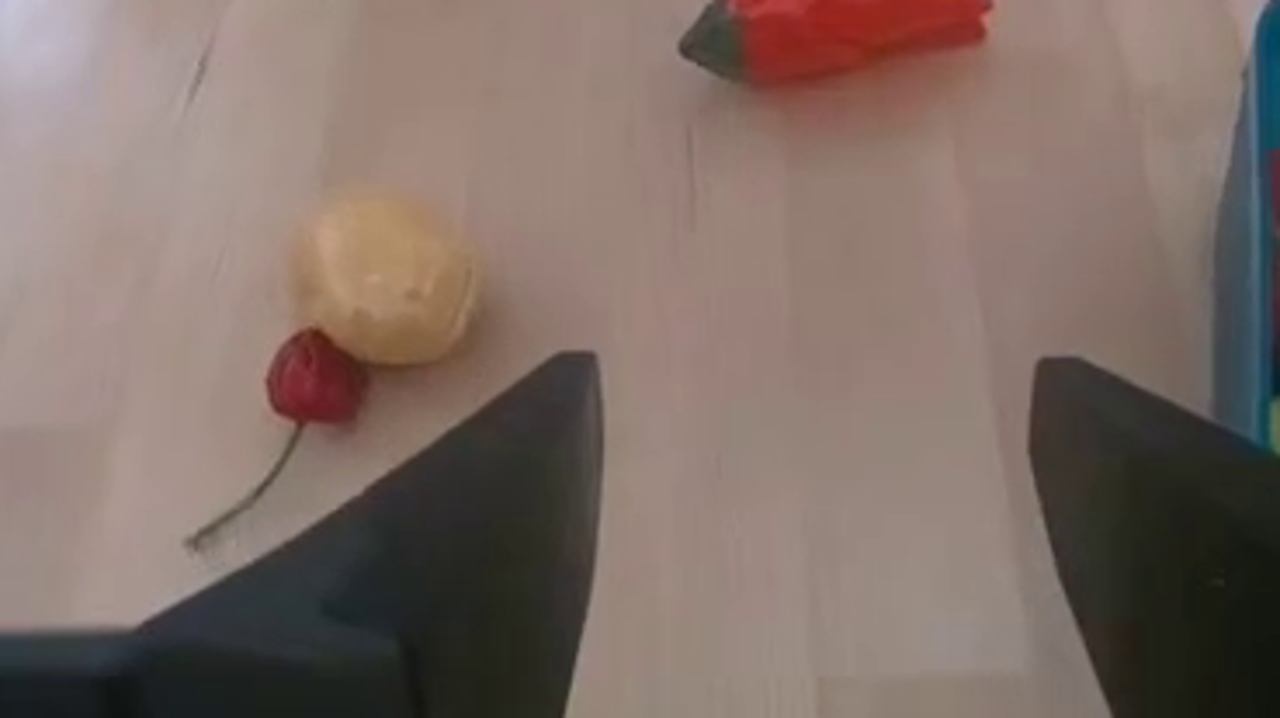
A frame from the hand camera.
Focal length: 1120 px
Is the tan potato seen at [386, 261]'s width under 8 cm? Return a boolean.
true
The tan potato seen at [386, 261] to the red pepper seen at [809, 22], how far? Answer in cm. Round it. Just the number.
13
